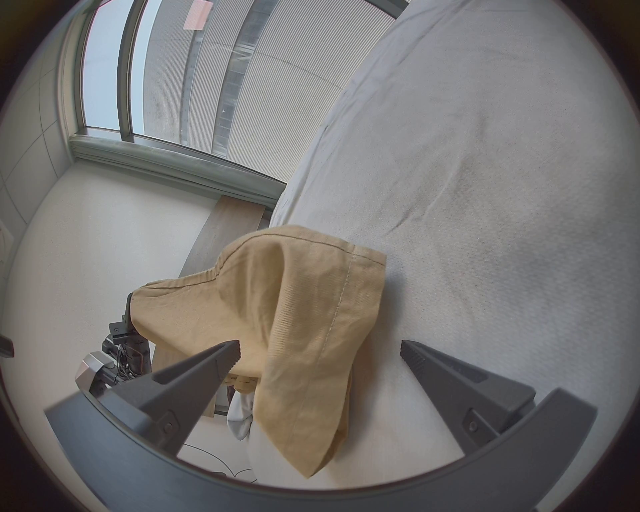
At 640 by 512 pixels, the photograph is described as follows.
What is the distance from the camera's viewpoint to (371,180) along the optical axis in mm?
178

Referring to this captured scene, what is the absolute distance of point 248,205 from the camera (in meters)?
1.325

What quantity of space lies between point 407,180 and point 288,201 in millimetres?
721

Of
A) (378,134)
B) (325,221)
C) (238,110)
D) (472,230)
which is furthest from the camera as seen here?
(238,110)

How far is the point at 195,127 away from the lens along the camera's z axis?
924mm

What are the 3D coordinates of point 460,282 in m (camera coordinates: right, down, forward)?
(0.070, 0.013, 0.070)

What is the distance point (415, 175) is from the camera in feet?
0.382

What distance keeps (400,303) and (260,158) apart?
1413 millimetres

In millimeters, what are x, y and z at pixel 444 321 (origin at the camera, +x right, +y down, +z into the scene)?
(63, 33, 72)

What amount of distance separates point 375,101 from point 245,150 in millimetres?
1216

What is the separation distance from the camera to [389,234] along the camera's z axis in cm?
13.0

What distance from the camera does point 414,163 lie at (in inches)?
4.73

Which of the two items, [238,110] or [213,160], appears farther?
[213,160]

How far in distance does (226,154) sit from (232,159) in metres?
0.065

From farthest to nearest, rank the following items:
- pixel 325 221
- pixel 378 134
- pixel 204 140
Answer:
pixel 204 140
pixel 325 221
pixel 378 134

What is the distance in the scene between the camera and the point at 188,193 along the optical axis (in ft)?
4.002

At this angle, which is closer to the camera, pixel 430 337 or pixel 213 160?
pixel 430 337

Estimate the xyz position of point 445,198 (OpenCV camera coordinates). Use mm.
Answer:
(77, -36, 88)

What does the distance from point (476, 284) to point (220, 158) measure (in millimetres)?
1594

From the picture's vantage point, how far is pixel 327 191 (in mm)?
309

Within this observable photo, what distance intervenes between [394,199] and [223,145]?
4.781ft

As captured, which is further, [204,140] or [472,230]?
[204,140]

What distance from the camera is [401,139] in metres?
0.143
